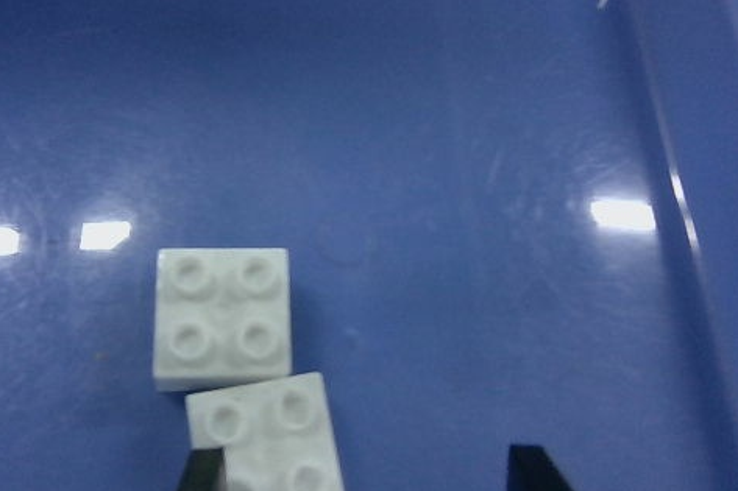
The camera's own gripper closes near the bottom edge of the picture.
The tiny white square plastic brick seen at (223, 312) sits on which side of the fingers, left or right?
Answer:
left
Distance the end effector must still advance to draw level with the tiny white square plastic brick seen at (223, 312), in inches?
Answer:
0.7
